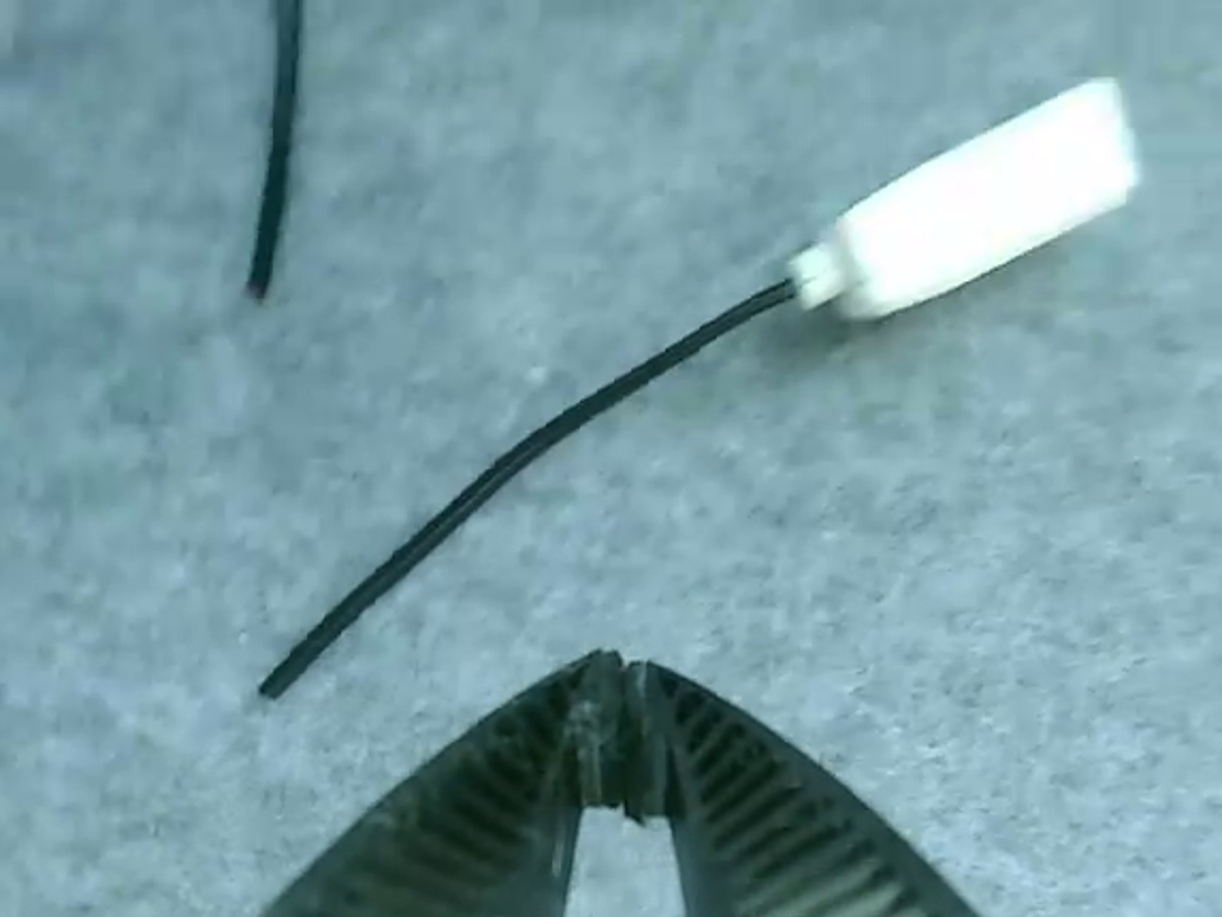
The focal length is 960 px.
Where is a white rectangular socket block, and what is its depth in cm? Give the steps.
Position in the image: (1050, 171)
Opposite edges: (941, 157), (996, 267)
Apparent span = √((996 − 941)² + (267 − 157)²) = 123 px
Actual span ≈ 2.1 cm
Distance from the camera = focal length × actual span ÷ apparent span = 960 × 2.1 ÷ 123 = 16.4 cm
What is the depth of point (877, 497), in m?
0.20
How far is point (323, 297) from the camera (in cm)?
18.4
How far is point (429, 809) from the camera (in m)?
0.10
